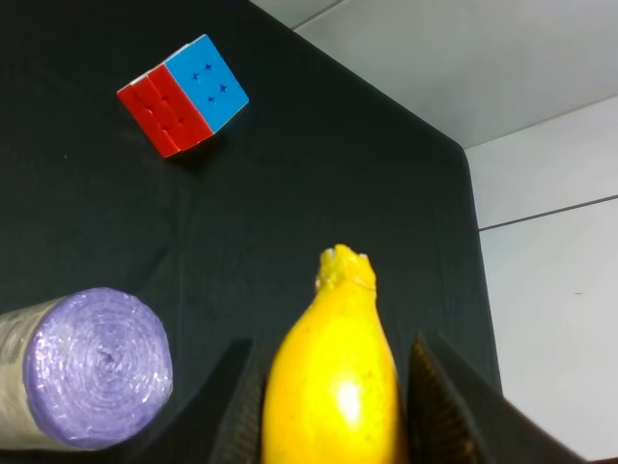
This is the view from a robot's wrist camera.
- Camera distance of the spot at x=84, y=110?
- It's 38.7 centimetres away.
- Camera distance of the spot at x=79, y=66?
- It's 39.4 centimetres away.
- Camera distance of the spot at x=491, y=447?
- It's 6.9 centimetres away.
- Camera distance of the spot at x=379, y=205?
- It's 64.2 centimetres away.
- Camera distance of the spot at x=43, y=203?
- It's 35.2 centimetres away.
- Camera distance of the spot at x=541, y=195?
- It's 76.8 centimetres away.
